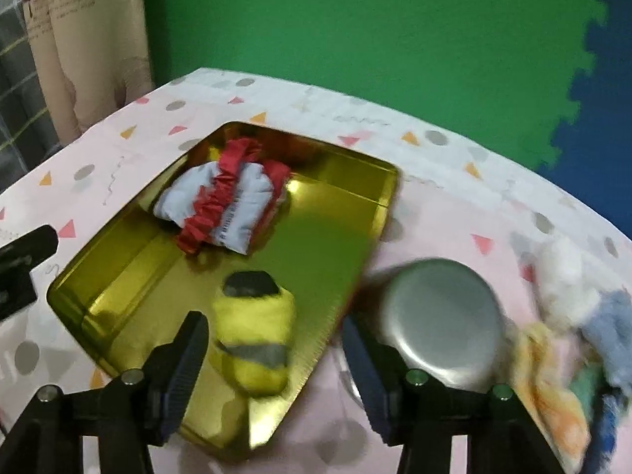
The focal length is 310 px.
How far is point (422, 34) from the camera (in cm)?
29.4
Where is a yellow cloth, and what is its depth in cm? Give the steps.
Position in the image: (261, 322)
Opposite edges: (216, 340), (289, 343)
Size in the image = sqrt((289 - 216)^2 + (343 - 340)^2) = 73 px
Physical size: about 4.1 cm
Depth = focal length * physical size / size in the image = 310 * 4.1 / 73 = 17.4 cm
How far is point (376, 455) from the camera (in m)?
0.140
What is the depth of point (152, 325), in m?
0.205
